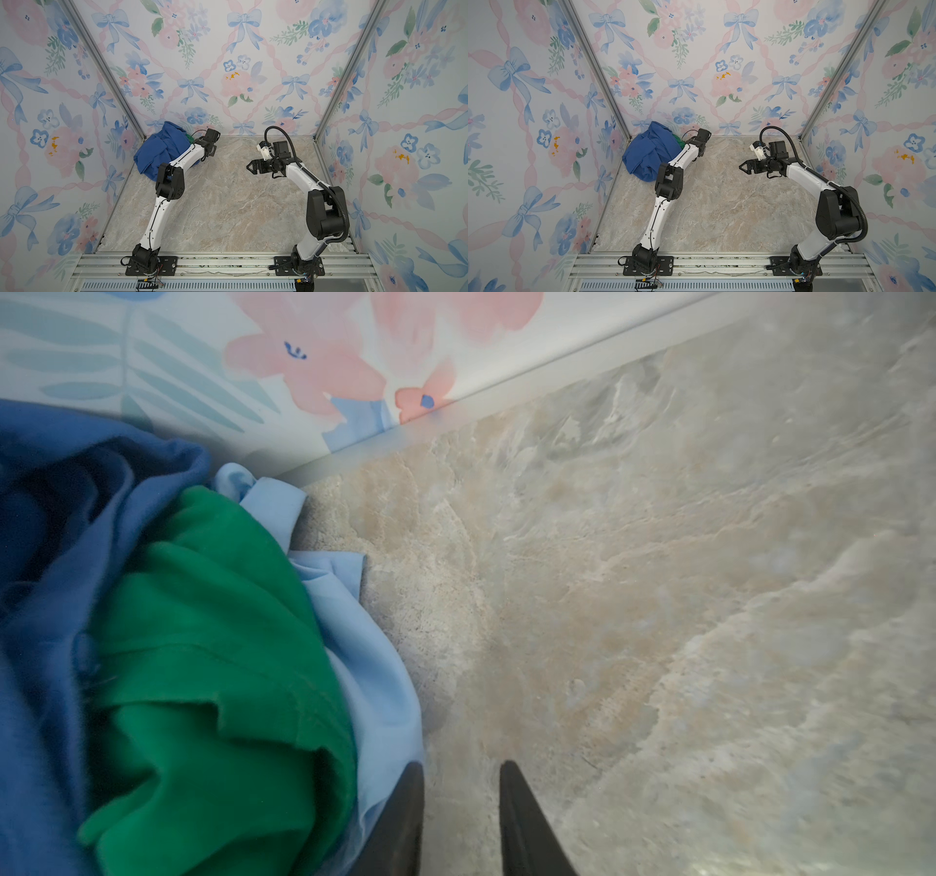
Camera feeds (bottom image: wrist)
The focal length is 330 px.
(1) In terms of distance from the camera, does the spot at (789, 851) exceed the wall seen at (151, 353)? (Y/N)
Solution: N
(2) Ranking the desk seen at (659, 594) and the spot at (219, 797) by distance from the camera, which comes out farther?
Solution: The desk seen at (659, 594) is more distant.
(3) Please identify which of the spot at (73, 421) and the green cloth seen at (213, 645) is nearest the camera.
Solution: Should be the green cloth seen at (213, 645).
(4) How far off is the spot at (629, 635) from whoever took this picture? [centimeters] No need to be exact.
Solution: The depth is 12 cm.
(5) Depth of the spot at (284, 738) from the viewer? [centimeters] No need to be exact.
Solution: 10 cm or so.
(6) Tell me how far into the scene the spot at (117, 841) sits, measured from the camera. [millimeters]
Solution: Estimated at 75 mm.
